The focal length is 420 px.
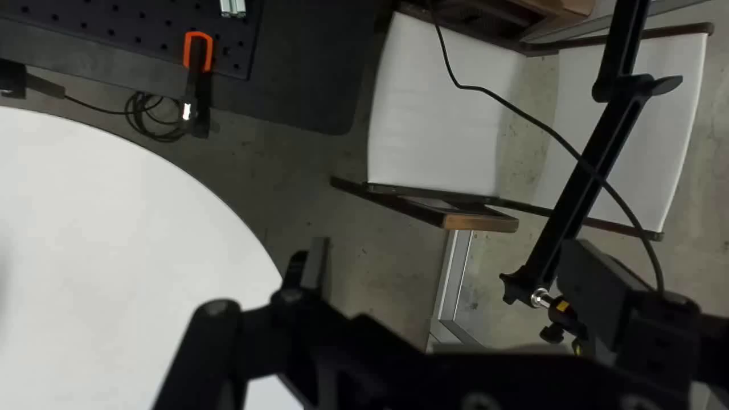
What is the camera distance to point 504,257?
5.404ft

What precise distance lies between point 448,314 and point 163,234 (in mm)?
1256

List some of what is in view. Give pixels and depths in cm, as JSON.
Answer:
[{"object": "white chair", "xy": [435, 114], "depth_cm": 104.8}, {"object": "table", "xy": [125, 228], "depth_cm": 60.0}]

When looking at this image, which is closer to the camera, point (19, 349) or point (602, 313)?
point (602, 313)

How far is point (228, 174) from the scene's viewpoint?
136.8 cm

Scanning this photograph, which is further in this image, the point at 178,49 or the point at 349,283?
the point at 349,283

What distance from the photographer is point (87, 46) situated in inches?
17.51

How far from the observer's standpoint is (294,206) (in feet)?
4.738

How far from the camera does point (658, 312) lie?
0.110 metres

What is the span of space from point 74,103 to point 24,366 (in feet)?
3.014

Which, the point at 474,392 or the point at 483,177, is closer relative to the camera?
the point at 474,392

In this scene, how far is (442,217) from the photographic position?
2.971 ft

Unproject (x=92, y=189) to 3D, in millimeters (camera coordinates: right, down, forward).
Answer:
(-383, -24, 587)

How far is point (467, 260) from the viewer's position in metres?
1.606

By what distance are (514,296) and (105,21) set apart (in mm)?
513

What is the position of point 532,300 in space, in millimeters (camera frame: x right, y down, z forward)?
(163, 92, 409)

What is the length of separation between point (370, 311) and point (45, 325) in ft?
3.679

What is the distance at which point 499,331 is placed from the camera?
169.1 centimetres
